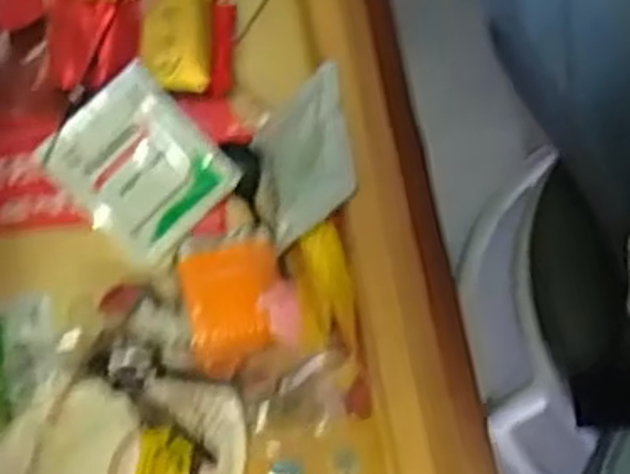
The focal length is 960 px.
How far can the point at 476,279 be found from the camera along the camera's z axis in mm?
776

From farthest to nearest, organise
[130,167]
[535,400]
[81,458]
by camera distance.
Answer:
[535,400]
[130,167]
[81,458]

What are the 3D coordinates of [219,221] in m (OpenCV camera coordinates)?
(-0.053, -0.009, 0.535)

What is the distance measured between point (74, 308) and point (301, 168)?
142 millimetres

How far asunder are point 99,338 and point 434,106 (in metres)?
0.36

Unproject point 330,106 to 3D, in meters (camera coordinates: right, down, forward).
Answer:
(0.008, -0.066, 0.482)

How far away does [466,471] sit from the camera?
390 millimetres

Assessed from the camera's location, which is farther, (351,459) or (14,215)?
(14,215)

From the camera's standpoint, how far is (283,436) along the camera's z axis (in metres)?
0.47

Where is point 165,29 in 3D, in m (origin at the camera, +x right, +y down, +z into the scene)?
(-0.082, -0.114, 0.522)

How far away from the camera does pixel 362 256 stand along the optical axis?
1.511ft

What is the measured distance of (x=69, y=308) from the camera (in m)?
0.52

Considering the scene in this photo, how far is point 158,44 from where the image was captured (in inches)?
20.50

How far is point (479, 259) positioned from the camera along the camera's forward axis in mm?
774

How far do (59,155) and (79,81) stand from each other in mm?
42

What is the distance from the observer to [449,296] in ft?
1.31

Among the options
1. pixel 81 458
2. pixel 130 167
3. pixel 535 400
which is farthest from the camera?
pixel 535 400

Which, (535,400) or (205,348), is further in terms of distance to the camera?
(535,400)

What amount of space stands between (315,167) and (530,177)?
1.074 feet

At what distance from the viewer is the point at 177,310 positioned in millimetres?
515

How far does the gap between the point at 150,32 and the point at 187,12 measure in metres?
0.02

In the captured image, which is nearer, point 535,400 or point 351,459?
point 351,459

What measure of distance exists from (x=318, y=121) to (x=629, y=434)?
8.91 inches
